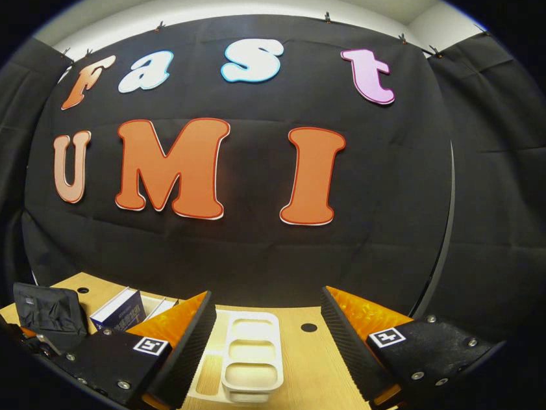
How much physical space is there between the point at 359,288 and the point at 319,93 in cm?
75.3

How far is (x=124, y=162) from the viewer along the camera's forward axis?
1.634ft

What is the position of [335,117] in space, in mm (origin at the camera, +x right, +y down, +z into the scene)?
(183, -283, 534)

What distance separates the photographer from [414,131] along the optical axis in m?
0.558

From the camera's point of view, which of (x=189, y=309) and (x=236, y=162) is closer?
(x=189, y=309)

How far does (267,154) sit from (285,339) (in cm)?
61.5

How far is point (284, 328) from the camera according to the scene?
56.6 centimetres

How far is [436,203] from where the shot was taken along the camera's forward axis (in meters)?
0.598

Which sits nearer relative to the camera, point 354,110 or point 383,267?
point 354,110

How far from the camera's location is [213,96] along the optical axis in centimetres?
50.7

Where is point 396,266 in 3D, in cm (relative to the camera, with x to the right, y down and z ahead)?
(45.5, 25.6, 63.9)

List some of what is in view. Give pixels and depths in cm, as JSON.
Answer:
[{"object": "bookshelf", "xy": [251, 357], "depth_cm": 26.6}]

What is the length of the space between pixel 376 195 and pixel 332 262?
0.274 metres

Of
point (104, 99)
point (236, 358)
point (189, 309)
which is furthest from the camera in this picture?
point (104, 99)

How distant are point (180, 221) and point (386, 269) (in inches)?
28.32

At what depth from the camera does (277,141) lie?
21.06 inches

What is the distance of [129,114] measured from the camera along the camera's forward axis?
0.481 metres

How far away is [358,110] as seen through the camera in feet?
1.755
